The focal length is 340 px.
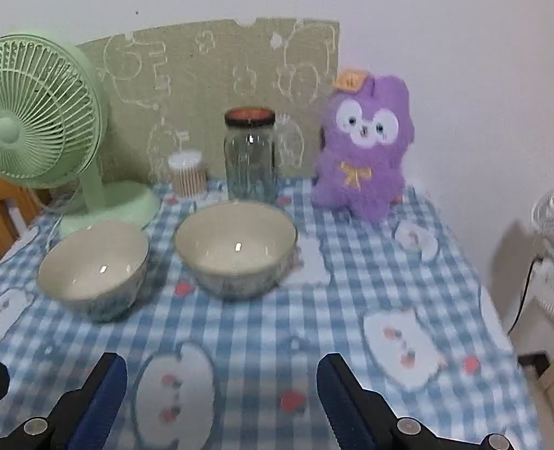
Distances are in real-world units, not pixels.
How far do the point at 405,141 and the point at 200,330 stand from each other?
37.4 cm

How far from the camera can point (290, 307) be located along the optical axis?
0.35m

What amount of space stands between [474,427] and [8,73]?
22.64 inches

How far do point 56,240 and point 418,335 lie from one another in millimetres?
517

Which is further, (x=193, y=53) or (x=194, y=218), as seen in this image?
(x=193, y=53)

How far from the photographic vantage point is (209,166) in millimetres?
571

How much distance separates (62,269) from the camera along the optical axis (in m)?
0.32

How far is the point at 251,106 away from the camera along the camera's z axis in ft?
1.70

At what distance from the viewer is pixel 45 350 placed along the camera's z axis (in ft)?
0.91

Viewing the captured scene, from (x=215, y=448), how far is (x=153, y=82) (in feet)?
1.68

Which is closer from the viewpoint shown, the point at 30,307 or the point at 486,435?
the point at 486,435

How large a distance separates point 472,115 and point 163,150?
1.838ft

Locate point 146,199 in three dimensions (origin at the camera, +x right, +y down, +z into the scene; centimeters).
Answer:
(-20.4, -4.3, 50.1)

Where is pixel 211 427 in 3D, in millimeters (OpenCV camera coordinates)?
(-49, 164, 232)

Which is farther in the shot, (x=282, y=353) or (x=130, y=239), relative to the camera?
(x=130, y=239)

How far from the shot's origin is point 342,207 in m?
0.50

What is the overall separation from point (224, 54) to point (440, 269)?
432mm

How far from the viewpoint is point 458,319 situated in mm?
333

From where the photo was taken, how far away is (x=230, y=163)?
474 mm

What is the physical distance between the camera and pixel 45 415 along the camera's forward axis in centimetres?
21.6

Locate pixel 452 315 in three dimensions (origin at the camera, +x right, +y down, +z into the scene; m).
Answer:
(0.206, 0.095, 0.338)

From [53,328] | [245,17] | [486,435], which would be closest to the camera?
[486,435]

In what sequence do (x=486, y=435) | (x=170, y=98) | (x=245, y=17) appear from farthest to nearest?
1. (x=170, y=98)
2. (x=245, y=17)
3. (x=486, y=435)
